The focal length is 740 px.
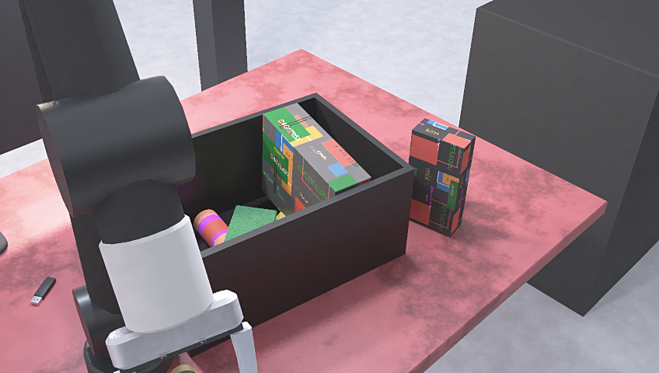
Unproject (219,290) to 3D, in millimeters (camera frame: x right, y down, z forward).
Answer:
(-145, 137, 983)

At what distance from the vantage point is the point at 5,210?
4.141 ft

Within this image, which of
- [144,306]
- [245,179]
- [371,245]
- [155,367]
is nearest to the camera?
[144,306]

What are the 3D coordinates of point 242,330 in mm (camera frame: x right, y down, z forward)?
(-73, 122, 630)

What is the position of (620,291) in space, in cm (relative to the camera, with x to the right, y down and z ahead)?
(85.9, 31.1, 219.9)

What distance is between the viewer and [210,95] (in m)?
1.572

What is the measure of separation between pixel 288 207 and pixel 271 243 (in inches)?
8.01

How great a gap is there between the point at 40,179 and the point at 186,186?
0.322m

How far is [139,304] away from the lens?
574mm

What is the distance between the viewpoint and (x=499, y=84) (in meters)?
1.974

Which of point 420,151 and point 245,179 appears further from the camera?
point 245,179

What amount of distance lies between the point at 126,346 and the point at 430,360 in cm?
55.8

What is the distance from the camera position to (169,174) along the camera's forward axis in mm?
569

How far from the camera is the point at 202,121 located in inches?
58.77

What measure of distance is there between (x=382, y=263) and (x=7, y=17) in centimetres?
67.1

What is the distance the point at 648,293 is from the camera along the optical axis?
86.47 inches

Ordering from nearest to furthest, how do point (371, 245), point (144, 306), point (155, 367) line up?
point (144, 306)
point (155, 367)
point (371, 245)

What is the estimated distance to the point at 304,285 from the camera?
1085 mm

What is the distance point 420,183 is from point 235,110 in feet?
1.615

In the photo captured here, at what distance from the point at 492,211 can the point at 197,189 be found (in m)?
0.503

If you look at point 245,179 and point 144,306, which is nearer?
point 144,306

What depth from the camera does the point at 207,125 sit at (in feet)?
4.862
